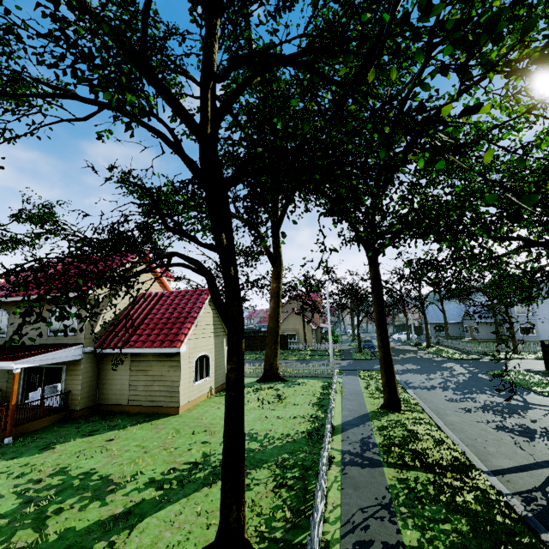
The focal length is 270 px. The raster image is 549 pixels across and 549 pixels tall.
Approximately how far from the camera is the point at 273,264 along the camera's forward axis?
22.8 meters

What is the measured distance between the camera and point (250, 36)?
558 inches

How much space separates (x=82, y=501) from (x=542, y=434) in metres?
15.7

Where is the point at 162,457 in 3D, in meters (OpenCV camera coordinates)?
(-3.80, 6.22, 9.33)

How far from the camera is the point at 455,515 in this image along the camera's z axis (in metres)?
6.38

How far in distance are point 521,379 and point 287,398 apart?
16720 millimetres

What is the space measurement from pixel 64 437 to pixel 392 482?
1260 cm

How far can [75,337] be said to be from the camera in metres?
14.6

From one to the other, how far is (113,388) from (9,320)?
761 centimetres

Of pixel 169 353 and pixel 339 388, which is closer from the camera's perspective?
pixel 169 353

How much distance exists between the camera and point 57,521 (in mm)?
6320

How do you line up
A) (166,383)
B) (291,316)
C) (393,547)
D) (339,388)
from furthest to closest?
(291,316) → (339,388) → (166,383) → (393,547)

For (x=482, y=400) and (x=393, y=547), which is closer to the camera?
(x=393, y=547)

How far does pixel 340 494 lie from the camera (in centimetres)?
720

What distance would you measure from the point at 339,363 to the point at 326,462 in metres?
22.5

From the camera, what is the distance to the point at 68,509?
6.80 m

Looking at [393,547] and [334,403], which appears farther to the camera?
[334,403]

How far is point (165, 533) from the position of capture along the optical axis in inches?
232

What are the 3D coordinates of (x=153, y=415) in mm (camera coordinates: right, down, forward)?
(-6010, 7036, 13688)

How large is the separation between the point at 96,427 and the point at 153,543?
28.8 ft

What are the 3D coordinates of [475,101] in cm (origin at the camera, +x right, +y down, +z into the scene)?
(986, -848, 1346)

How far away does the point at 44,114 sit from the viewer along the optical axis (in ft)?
20.0

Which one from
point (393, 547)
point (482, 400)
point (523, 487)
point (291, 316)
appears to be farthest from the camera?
point (291, 316)
